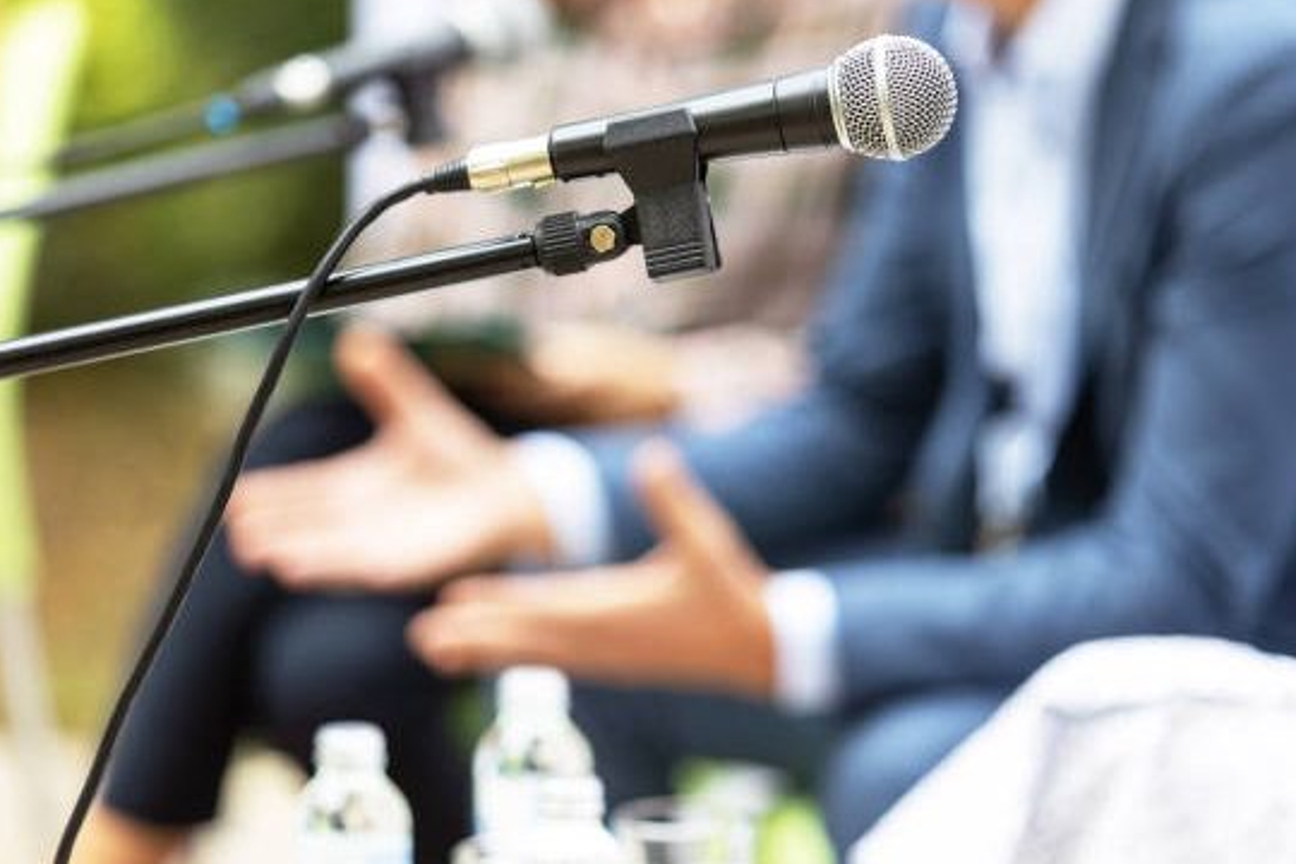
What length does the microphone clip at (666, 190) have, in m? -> 0.06 m
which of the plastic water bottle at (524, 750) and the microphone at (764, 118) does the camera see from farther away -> The plastic water bottle
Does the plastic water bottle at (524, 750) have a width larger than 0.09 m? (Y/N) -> N
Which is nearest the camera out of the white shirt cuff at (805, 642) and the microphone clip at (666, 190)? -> The microphone clip
